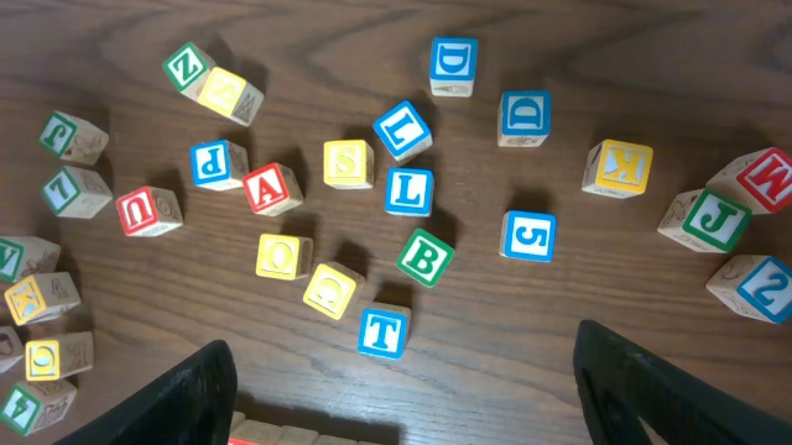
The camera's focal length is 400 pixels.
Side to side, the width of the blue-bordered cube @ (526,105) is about 3 centimetres.
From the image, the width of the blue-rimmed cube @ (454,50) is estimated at 3 centimetres.
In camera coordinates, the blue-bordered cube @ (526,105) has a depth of 26 centimetres.
